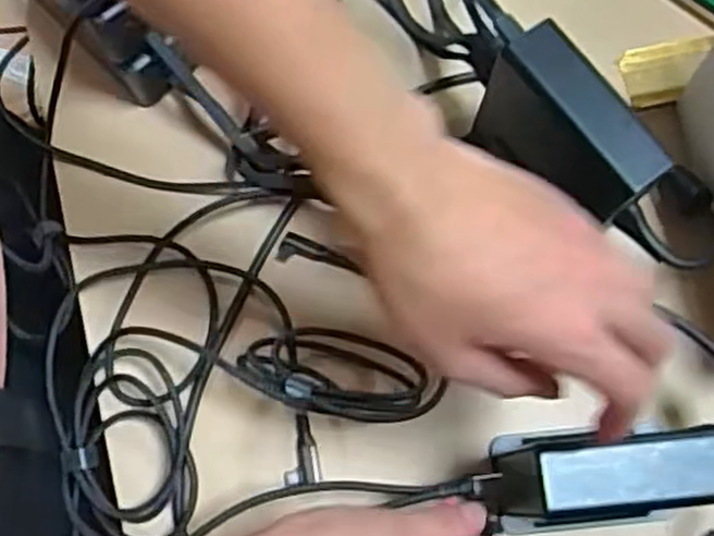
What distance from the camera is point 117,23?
47.3 cm

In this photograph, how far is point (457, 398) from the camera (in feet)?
1.669

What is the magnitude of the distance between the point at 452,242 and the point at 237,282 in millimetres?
256

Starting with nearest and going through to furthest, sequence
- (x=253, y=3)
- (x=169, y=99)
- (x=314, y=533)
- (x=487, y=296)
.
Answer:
(x=253, y=3), (x=487, y=296), (x=314, y=533), (x=169, y=99)

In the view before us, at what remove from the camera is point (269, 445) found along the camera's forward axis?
506mm

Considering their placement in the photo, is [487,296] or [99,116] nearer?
[487,296]

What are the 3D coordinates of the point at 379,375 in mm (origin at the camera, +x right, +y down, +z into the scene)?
(14, 66, 510)

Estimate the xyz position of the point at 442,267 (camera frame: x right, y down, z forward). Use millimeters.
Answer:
(31, 0, 298)

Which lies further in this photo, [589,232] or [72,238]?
[72,238]

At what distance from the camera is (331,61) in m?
0.270

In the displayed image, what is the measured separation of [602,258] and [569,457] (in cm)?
11.6

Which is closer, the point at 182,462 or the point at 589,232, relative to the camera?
the point at 589,232

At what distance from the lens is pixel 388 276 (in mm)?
303

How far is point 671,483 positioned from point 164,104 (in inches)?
15.23

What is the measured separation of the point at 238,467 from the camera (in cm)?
50.6

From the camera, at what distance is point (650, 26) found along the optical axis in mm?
594

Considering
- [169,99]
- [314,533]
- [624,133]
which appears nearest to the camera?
[314,533]

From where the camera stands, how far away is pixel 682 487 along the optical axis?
39.0 centimetres

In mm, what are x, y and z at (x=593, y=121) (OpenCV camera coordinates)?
(125, -77, 439)

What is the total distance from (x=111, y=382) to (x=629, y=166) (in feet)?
1.058

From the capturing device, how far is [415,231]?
291 millimetres

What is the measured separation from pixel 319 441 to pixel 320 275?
10.6 cm
